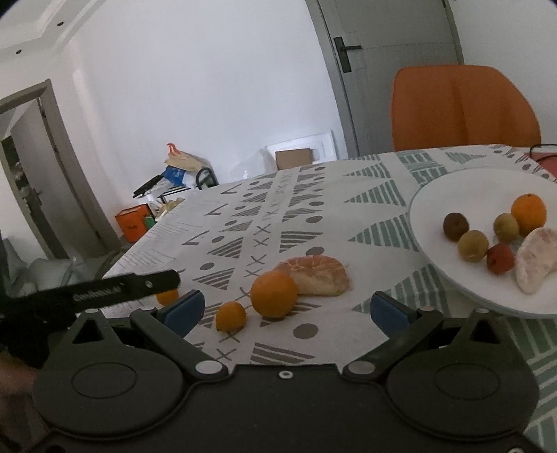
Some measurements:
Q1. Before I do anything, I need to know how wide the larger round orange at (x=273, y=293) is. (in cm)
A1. About 3.8 cm across.

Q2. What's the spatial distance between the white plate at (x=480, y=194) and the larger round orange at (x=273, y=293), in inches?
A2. Approximately 9.3 in.

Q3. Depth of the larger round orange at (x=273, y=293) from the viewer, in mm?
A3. I'd estimate 196 mm.

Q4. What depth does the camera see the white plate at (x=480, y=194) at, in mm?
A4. Somewhere near 221 mm.

